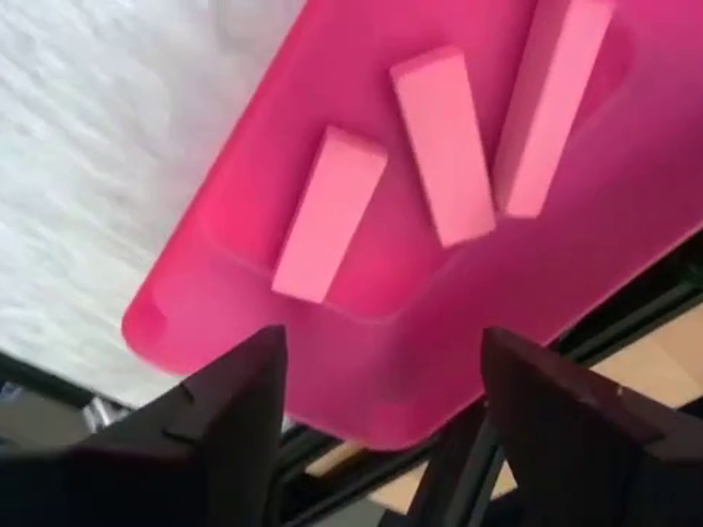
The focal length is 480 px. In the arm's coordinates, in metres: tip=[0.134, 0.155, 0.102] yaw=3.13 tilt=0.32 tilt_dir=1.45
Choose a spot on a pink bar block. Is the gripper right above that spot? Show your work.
Pink bar block: at (431, 78)
Going straight down, the gripper lands at: (385, 163)
Gap right in the image ≈ 0.014 m
Gap up in the image ≈ 0.030 m
Image right, in the arm's axes = (cos(yaw), sin(yaw)) = (cos(3.13), sin(3.13)) = (-1.000, 0.012)
Image up, in the arm's axes = (-sin(yaw), cos(yaw)) = (-0.012, -1.000)
Move = gap right × image right + gap up × image up = 0.014 × (-1.000, 0.012) + 0.030 × (-0.012, -1.000) = (-0.014, -0.030) m
Target = tip + move = (0.134, 0.155) + (-0.014, -0.030) = (0.120, 0.125) m
Distance to move = √((-0.014)² + (-0.030)²) = 0.033 m
Lined up (within 0.02 m)? 0.033 ≥ 0.02, so no
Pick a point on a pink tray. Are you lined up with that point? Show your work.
Pink tray: at (697, 116)
Going straight down, the gripper lands at: (385, 163)
Gap right in the image ≈ 0.099 m
Gap up in the image ≈ 0.025 m
Image right, in the arm's axes = (cos(yaw), sin(yaw)) = (cos(3.13), sin(3.13)) = (-1.000, 0.012)
Image up, in the arm's axes = (-sin(yaw), cos(yaw)) = (-0.012, -1.000)
Move = gap right × image right + gap up × image up = 0.099 × (-1.000, 0.012) + 0.025 × (-0.012, -1.000) = (-0.099, -0.024) m
Target = tip + move = (0.134, 0.155) + (-0.099, -0.024) = (0.035, 0.131) m
Distance to move = √((-0.099)² + (-0.024)²) = 0.102 m
Lined up (within 0.02 m)? 0.102 ≥ 0.02, so no
